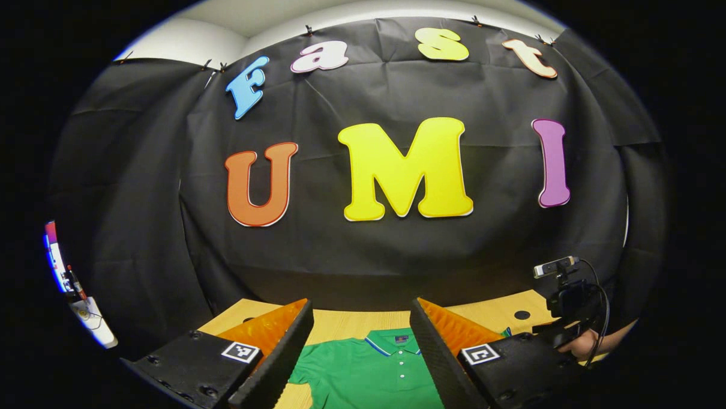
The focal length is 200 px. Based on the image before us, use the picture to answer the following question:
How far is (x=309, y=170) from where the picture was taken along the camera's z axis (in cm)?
48.3

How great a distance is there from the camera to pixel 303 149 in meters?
0.482

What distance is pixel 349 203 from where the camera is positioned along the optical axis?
47.2 centimetres

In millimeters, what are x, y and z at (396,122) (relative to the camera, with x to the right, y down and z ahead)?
(83, -238, 442)

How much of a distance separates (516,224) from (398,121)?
0.474 metres

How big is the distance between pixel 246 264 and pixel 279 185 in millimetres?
325

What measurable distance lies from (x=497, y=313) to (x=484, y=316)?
0.157ft

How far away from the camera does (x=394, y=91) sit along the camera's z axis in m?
0.431

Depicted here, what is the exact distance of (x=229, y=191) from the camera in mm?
519

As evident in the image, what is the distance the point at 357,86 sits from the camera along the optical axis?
1.463 feet

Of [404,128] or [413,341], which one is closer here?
[413,341]

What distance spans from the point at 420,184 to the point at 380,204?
0.115 metres

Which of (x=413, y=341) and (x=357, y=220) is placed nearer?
(x=413, y=341)

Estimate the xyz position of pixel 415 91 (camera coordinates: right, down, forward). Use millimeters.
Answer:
(140, -349, 424)

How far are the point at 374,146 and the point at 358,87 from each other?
0.709 feet

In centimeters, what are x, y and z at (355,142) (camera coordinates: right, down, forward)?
(-1.9, -17.7, 45.6)

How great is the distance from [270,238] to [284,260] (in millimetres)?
82

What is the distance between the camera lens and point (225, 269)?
537 mm

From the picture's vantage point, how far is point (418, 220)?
0.455 m

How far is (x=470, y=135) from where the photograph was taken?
0.422 metres

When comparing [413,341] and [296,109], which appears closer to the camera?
[413,341]
